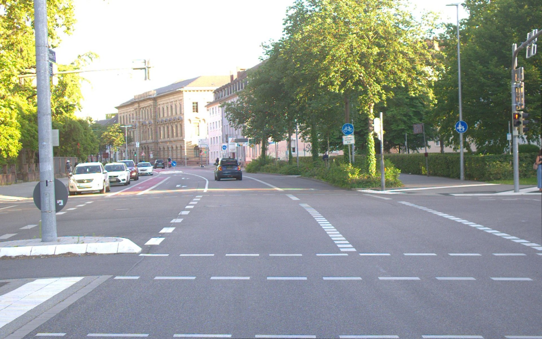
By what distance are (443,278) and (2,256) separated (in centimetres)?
723

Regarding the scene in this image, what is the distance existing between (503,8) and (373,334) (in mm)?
47636

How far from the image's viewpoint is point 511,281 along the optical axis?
39.6 feet

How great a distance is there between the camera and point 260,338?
820 centimetres

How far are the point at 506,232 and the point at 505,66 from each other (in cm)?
2867

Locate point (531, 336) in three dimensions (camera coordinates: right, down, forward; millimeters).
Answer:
(2251, 1447, 8296)

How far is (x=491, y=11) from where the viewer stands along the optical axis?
5403 cm

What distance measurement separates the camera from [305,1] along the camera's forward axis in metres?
51.0

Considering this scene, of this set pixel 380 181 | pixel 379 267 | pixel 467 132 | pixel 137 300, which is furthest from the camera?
pixel 467 132

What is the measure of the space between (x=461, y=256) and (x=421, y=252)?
761 millimetres

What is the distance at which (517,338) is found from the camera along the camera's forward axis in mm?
8209

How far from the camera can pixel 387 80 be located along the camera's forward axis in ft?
143

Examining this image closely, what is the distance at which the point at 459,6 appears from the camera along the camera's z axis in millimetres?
47323

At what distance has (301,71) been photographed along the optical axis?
4551 cm

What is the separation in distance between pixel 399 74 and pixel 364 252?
28804 millimetres

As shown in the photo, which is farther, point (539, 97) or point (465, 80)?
point (465, 80)

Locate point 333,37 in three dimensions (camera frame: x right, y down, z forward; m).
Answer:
(2.80, -5.58, 42.18)

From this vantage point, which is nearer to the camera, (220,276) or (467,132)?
(220,276)

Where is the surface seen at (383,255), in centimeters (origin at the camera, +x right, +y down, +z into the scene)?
(178, 139, 1512)

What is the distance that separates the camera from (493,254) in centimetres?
1535

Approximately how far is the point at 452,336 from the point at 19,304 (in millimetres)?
4519

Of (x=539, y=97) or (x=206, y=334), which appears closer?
(x=206, y=334)

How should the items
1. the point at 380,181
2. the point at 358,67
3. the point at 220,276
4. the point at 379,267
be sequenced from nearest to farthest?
1. the point at 220,276
2. the point at 379,267
3. the point at 358,67
4. the point at 380,181
